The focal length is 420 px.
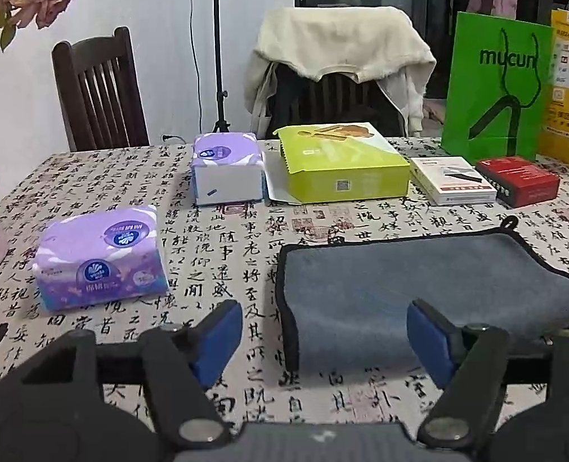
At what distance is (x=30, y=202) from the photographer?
0.606m

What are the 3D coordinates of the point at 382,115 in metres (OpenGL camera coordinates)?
(0.360, 0.427, -1.488)

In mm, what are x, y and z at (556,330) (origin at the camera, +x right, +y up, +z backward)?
(252, -98, -328)

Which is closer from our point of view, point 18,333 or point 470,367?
point 470,367

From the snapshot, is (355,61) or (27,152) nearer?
(27,152)

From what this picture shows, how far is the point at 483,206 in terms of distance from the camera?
1.820 feet

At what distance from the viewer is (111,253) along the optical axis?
0.372 m

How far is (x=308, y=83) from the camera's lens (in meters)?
1.409

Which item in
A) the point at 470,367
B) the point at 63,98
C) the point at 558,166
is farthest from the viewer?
the point at 63,98

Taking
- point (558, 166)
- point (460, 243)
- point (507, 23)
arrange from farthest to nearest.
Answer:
1. point (558, 166)
2. point (507, 23)
3. point (460, 243)

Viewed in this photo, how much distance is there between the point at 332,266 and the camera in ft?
1.400

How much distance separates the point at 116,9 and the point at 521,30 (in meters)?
1.112

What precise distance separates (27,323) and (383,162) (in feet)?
1.607

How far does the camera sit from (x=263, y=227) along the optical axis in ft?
1.724

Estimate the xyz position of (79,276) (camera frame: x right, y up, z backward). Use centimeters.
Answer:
(-19.8, -4.5, -37.0)

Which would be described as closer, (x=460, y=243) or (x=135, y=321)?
(x=135, y=321)

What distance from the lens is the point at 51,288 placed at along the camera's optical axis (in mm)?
366

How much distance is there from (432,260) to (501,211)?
19.8 centimetres

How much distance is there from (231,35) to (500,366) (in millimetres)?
1944

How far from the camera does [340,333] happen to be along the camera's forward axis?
1.043 ft

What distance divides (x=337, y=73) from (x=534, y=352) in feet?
4.763

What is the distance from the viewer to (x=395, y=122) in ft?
4.872

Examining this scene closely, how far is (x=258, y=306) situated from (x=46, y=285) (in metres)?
0.212
